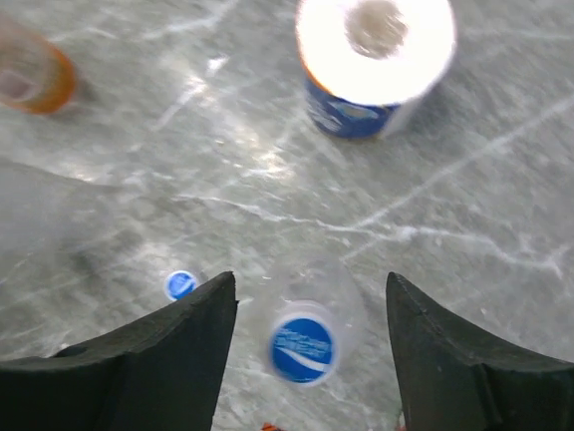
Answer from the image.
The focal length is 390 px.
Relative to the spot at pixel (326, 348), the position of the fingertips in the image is higher.
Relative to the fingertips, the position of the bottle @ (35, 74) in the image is higher.
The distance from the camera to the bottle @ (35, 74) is 30.6 cm.
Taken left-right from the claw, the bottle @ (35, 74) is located 22.4 cm left.
